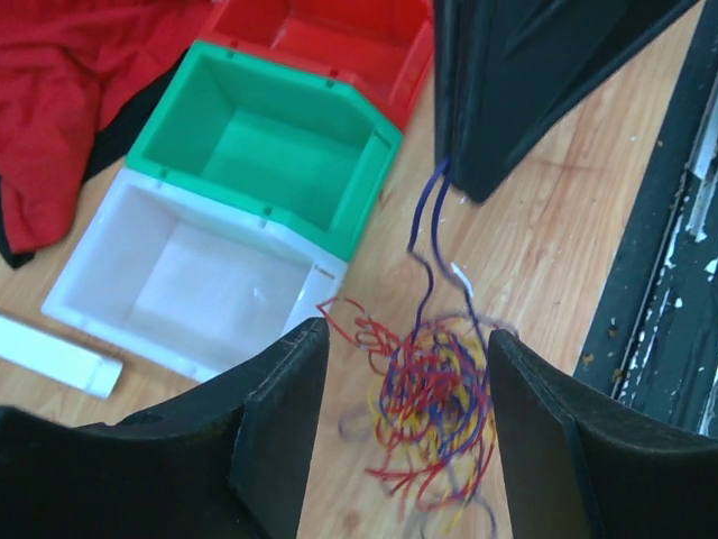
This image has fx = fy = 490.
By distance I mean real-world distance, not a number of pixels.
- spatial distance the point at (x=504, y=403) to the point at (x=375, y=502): 11.6 inches
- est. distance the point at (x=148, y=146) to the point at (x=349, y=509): 12.5 inches
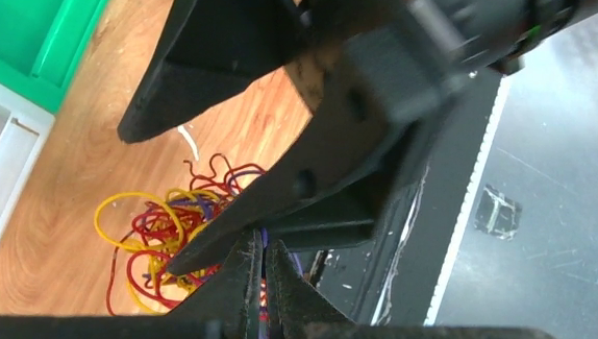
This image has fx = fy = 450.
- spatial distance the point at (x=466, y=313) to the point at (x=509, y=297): 2.3 inches
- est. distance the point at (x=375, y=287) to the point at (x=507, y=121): 9.0 inches
